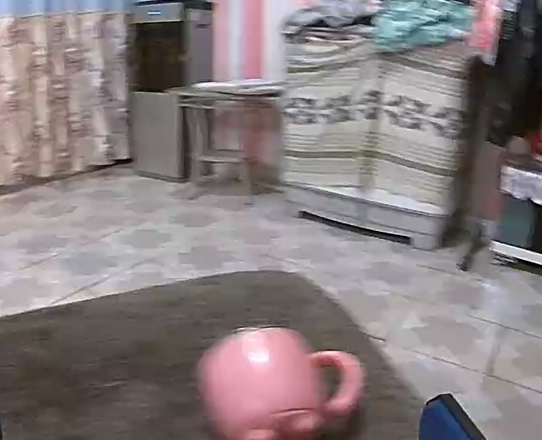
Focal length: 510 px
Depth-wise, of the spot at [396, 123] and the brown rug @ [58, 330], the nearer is the brown rug @ [58, 330].
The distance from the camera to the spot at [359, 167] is 2.06 meters.
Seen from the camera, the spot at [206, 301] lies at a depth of 0.47 meters.
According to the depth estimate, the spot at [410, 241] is 2.11 meters from the camera.
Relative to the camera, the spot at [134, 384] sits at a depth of 0.36 meters.
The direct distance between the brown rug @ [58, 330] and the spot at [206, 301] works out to 0.14 meters.
